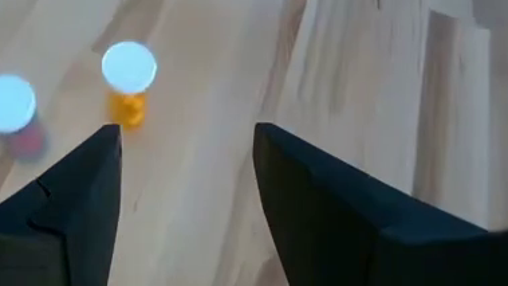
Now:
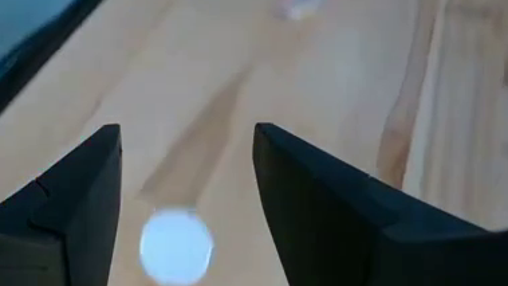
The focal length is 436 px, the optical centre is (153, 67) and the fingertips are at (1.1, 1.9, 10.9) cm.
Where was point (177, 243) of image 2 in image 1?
[130, 62]
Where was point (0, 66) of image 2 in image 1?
out of view
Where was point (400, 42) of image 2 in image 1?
out of view
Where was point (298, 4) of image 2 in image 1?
out of view
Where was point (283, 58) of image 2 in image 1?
out of view
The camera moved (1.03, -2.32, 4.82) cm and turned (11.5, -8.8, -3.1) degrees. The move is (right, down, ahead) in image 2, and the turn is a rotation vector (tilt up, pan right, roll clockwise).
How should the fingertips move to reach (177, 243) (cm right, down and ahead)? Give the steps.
In image 1: (130, 62)
Lens distortion: small
Corrected for the turn = (130, 62) rotated by (-11.5, 8.8, 3.1) degrees = (195, 151)
Disparity in y = 151 - 243 = -92 px
Pixels from centre = 151 - 67 = 84 px
Depth = (focal length * move down - pixels from centre * move ahead) / disparity = (436 * (-2.32) - 84 * 4.82) / (-92) = (-1011.52 - 404.88) / (-92) = -1416.4 / (-92) = 15.4 cm
Right of the camera = (x - centre x) * depth / focal length = (177 - 153) * 15.4 / 436 = 0.8 cm
Down from the camera = (y - centre y) * depth / focal length = (243 - 67) * 15.4 / 436 = 6.2 cm
Offset = (right, down, depth) - fingertips = (0.8, 6.2, 15.4) - (1.1, 1.9, 10.9) = (-0.3, 4.3, 4.5) cm
Between the fingers? no
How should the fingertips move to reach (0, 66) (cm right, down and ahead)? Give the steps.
In image 1: out of view, so can't triangulate
Depth by eye: about 28.3 cm
Right of the camera = (x - centre x) * depth / focal length = (0 - 153) * 28.3 / 436 = -9.9 cm
Down from the camera = (y - centre y) * depth / focal length = (66 - 67) * 28.3 / 436 = -0.1 cm
Offset = (right, down, depth) - fingertips = (-9.9, -0.1, 28.3) - (1.1, 1.9, 10.9) = (-11.0, -2.0, 17.4) cm
Between the fingers? no
